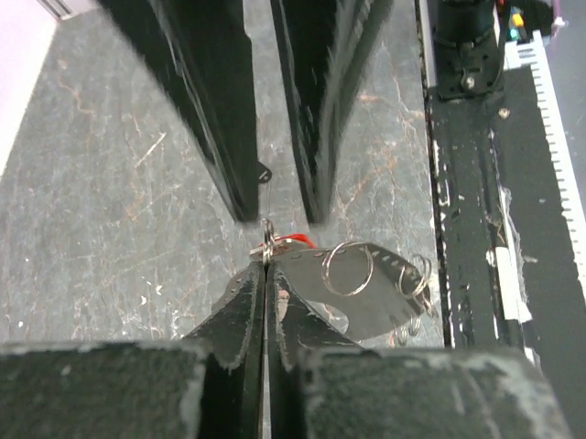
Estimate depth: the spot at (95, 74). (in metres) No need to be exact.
about 0.70 metres
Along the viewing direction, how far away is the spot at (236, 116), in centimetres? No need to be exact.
about 12 centimetres
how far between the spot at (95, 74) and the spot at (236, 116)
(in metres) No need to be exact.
about 0.71 metres
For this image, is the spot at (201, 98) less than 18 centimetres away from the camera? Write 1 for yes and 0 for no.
1
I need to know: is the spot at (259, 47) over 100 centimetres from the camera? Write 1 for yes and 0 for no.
0
